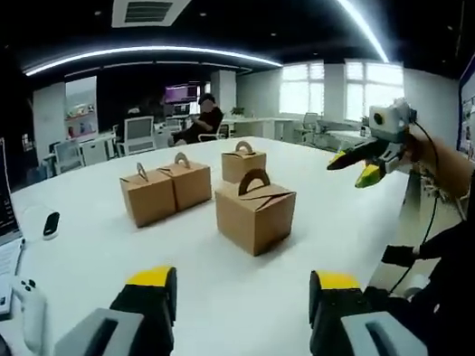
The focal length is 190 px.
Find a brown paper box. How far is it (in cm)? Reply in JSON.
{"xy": [255, 214], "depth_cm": 24.9}
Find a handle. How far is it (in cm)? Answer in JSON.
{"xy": [255, 173], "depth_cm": 29.7}
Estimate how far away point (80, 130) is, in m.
2.682
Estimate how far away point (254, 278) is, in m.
0.239
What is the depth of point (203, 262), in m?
0.267
